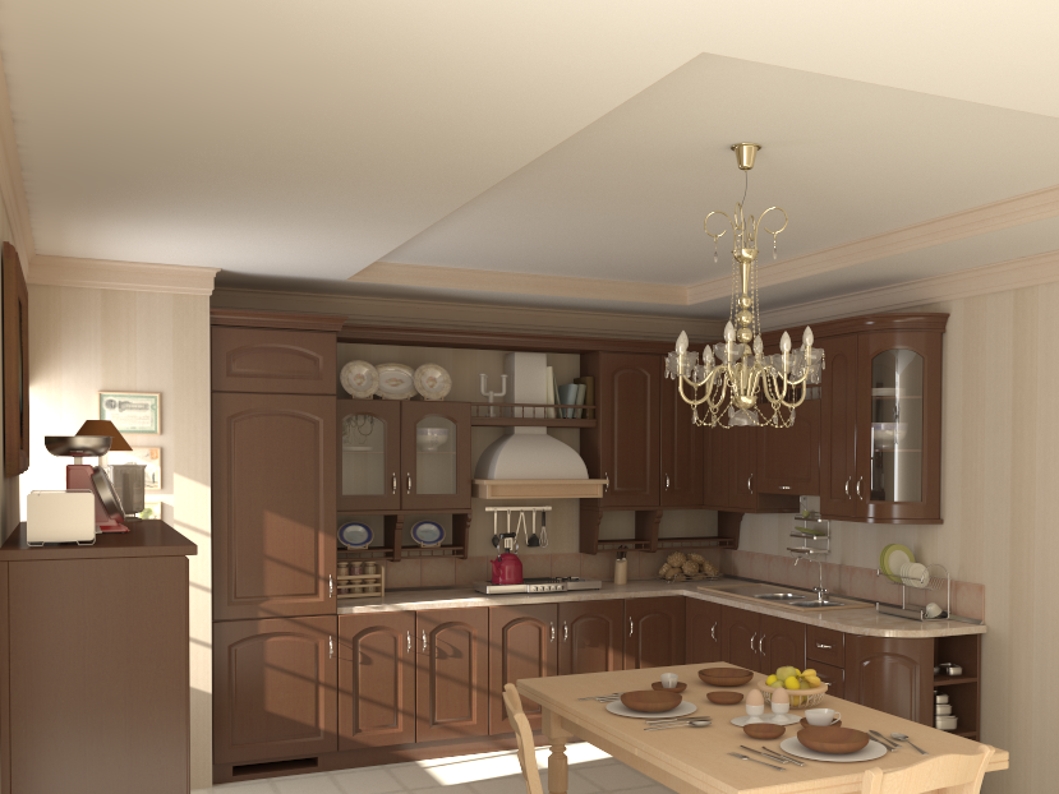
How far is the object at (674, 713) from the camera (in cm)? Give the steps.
Endpoints: (606, 708), (696, 710)
Real size ≈ 29.5 cm
Size in the image = √((696 − 606)² + (710 − 708)²) = 90 px
Focal length ≈ 1130 px
Depth = focal length × real size / size in the image = 1130 × 29.5 / 90 = 370.4 cm
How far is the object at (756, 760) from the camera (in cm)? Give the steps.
Endpoints: (726, 752), (784, 770)
Real size ≈ 16.6 cm
Size in the image = √((784 − 726)² + (770 − 752)²) = 61 px
Depth = focal length × real size / size in the image = 1130 × 16.6 / 61 = 307.5 cm
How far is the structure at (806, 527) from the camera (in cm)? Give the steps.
Endpoints: (806, 496), (795, 558)
Real size ≈ 36.1 cm
Size in the image = √((806 − 795)² + (558 − 496)²) = 63 px
Depth = focal length × real size / size in the image = 1130 × 36.1 / 63 = 647.5 cm
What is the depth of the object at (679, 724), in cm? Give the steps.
Endpoints: (645, 726), (711, 722)
Real size ≈ 20.3 cm
Size in the image = √((711 − 645)² + (726 − 722)²) = 66 px
Depth = focal length × real size / size in the image = 1130 × 20.3 / 66 = 347.6 cm
